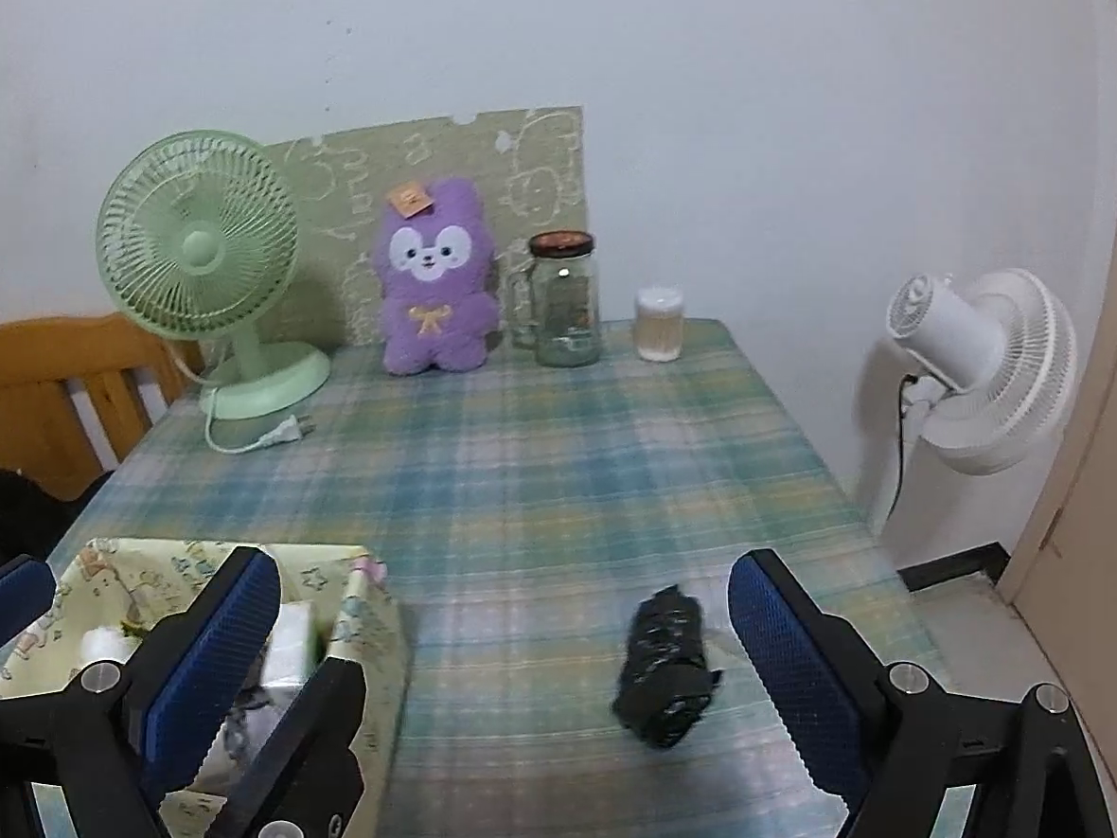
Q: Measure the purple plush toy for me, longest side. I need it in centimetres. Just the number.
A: 21.6
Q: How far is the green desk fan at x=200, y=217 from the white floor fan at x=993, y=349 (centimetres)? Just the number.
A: 91.2
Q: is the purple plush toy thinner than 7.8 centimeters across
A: no
